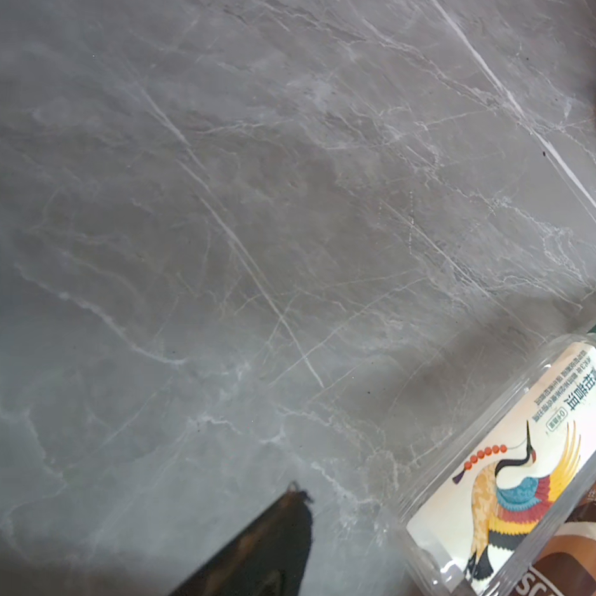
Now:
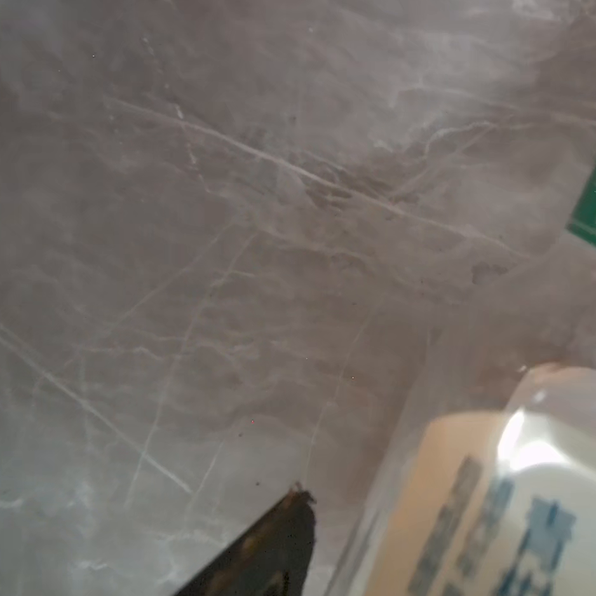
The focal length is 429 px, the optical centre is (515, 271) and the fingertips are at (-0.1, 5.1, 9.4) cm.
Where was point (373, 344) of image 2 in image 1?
[458, 342]
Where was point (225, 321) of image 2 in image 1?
[392, 307]
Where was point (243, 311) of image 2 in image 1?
[403, 306]
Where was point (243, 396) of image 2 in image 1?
[383, 344]
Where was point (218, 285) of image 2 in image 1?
[396, 291]
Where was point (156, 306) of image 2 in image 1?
[358, 287]
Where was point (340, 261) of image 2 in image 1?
[457, 303]
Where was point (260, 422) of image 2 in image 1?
[386, 359]
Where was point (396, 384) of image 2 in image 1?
[461, 362]
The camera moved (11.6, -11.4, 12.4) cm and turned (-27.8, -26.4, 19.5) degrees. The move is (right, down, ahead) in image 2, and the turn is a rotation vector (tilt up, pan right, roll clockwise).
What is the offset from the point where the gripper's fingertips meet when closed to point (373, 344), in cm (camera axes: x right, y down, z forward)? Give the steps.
Match in image 1: (458, 342)
Lens distortion: small
Without the rotation = (458, 342) rotated by (27.8, 26.4, -19.5) degrees = (654, 106)
Disparity in x = 654 - 373 = 281 px
Pixels from centre = 654 - 515 = 139 px
Depth = (focal length * move right - pixels from centre * move ahead) / disparity = (429 * 11.6 - 139 * 12.4) / 281 = (4976.4 - 1723.6) / 281 = 3252.8 / 281 = 11.6 cm
Right of the camera ~ -3.8 cm
Down from the camera ~ 1.8 cm
From the fingertips = (right, down, depth) - fingertips = (-3.8, 1.8, 11.6) - (-0.1, 5.1, 9.4) = (-3.7, -3.3, 2.2) cm
Between the fingers? no
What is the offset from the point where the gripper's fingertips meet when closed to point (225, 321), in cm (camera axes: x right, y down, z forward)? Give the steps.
Match in image 1: (392, 307)
Lens distortion: small
Without the rotation = (392, 307) rotated by (27.8, 26.4, -19.5) degrees = (574, 98)
Disparity in x = 574 - 225 = 349 px
Pixels from centre = 574 - 515 = 59 px
Depth = (focal length * move right - pixels from centre * move ahead) / disparity = (429 * 11.6 - 59 * 12.4) / 349 = (4976.4 - 731.6) / 349 = 4244.8 / 349 = 12.2 cm
Right of the camera = (x - centre x) * depth / focal length = (225 - 515) * 12.2 / 429 = -8.2 cm
Down from the camera = (y - centre y) * depth / focal length = (321 - 271) * 12.2 / 429 = 1.4 cm
From the fingertips = (right, down, depth) - fingertips = (-8.2, 1.4, 12.2) - (-0.1, 5.1, 9.4) = (-8.1, -3.7, 2.8) cm
Between the fingers? no
